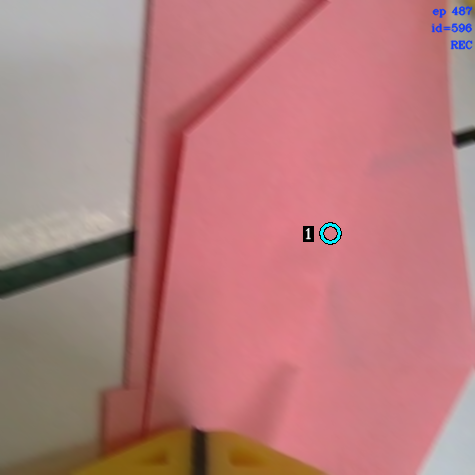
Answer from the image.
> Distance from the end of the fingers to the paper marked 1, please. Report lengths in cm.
5.6 cm
